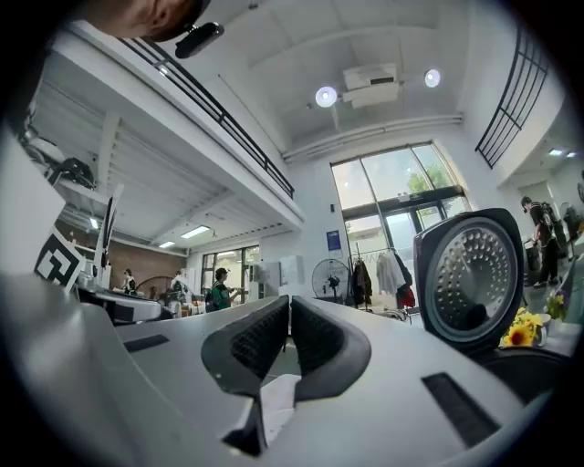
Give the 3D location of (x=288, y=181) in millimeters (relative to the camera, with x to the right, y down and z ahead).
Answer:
(-112, -1508, 4028)

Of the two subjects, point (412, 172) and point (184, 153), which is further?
point (412, 172)

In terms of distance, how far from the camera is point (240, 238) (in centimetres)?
424.5

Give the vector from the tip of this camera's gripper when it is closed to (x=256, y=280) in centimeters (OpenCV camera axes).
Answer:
(-84.4, 113.1, 303.4)

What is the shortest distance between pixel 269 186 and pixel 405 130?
4291mm

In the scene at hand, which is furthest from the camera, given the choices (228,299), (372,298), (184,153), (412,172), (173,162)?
(412,172)

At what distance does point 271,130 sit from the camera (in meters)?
3.28

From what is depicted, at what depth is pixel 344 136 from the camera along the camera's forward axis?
325.8 cm

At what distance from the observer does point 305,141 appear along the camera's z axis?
13.548 ft

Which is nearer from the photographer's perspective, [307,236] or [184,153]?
[184,153]

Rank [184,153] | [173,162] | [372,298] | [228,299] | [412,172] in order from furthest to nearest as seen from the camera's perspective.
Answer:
[412,172]
[372,298]
[228,299]
[173,162]
[184,153]

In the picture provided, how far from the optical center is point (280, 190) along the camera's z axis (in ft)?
8.34

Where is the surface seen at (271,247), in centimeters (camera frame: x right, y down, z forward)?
(-57.6, 45.7, 373.6)

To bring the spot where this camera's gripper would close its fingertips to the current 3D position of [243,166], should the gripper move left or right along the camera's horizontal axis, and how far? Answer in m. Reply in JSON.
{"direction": "left", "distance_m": 0.676}

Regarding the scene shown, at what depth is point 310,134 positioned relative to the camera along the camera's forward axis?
4.10 meters

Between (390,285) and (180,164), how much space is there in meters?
3.92

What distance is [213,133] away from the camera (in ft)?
4.04

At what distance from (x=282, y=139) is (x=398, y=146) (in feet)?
11.58

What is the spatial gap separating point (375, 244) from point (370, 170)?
211.7cm

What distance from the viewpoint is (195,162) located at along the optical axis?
1.29m

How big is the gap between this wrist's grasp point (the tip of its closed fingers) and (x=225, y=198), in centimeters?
233.2

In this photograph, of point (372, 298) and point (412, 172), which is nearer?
point (372, 298)

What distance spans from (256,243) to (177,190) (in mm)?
2628

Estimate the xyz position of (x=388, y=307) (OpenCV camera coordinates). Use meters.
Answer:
(1.810, 1.456, 2.107)

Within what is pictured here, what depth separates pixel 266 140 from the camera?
10.921 ft

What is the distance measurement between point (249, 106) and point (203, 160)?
8.498ft

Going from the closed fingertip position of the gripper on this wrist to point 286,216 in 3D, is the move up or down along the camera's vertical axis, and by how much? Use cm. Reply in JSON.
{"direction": "up", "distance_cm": 34.6}
